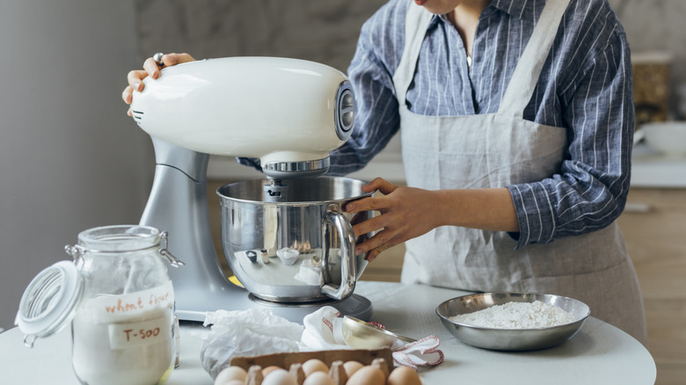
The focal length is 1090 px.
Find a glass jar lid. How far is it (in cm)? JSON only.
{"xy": [49, 301], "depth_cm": 133.1}
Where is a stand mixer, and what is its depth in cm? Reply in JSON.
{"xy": [258, 207], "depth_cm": 149.0}
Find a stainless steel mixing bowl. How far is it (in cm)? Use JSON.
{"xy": [293, 238], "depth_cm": 148.2}
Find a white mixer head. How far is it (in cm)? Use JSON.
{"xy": [251, 110], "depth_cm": 144.5}
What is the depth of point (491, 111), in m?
1.894
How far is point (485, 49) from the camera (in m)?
1.892
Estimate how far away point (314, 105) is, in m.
1.439
